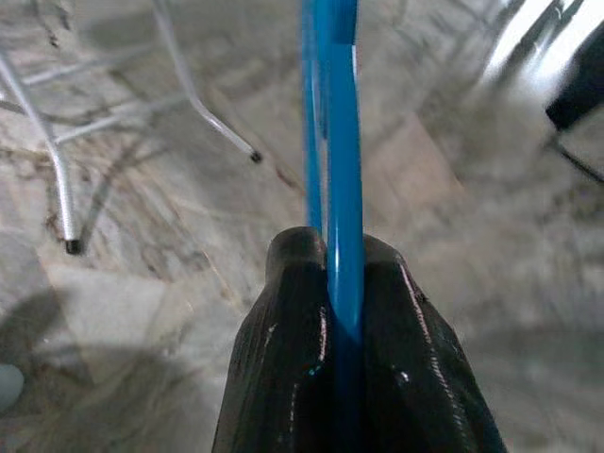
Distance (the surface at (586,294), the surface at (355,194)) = 1.188 meters
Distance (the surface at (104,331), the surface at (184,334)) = 0.164 meters
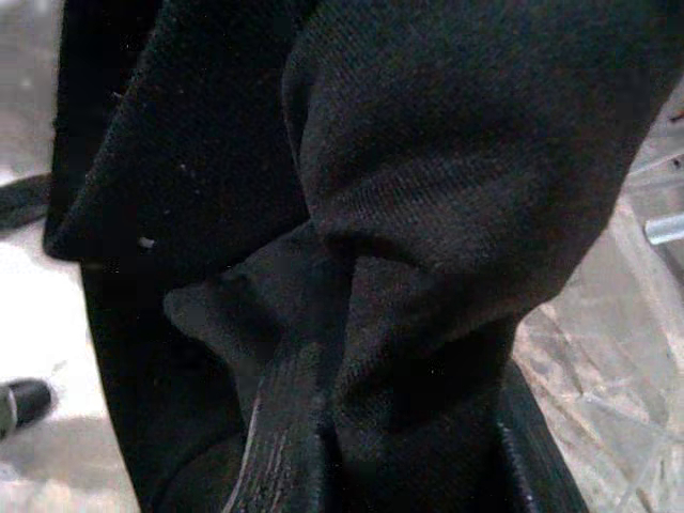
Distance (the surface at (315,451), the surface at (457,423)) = 0.019 meters
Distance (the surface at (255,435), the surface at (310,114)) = 0.046 meters
